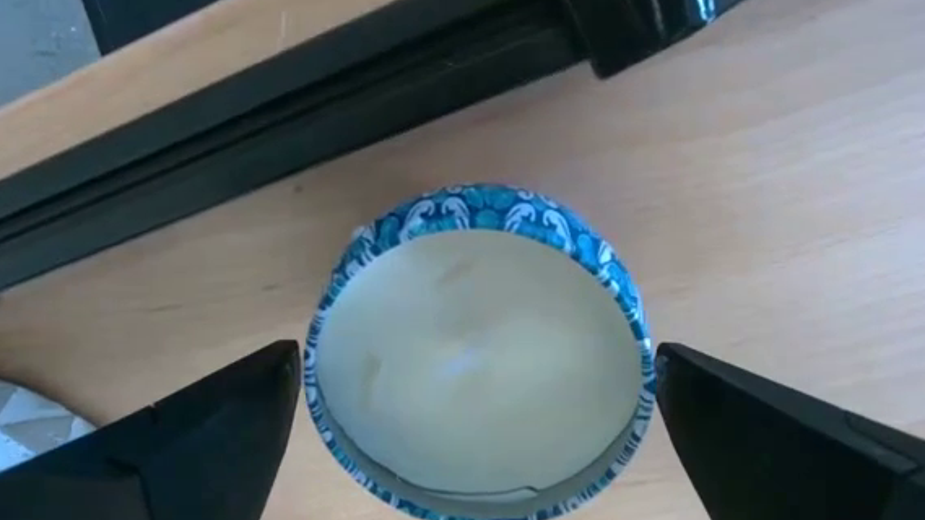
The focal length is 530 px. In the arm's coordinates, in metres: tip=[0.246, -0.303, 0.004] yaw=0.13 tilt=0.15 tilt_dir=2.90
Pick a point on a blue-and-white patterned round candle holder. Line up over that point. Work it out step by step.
Blue-and-white patterned round candle holder: pixel (475, 358)
Spot straight below the gripper: (483, 365)
Error right in the picture ≈ -0.001 m
Error up in the picture ≈ 0.008 m
Picture right, in the arm's axes = (cos(yaw), sin(yaw)) = (cos(0.13), sin(0.13)) = (0.992, 0.130)
Picture up, in the arm's axes = (-sin(yaw), cos(yaw)) = (-0.130, 0.992)
Move = error right * picture right + error up * picture up = -0.001 * (0.992, 0.130) + 0.008 * (-0.130, 0.992) = (-0.002, 0.008) m
Goal = tip + move = (0.246, -0.303) + (-0.002, 0.008) = (0.244, -0.295) m
Distance to move = sqrt((-0.002)^2 + 0.008^2) = 0.008 m
Lined up before moving (within 0.02 m)? 0.008 < 0.02, so yes
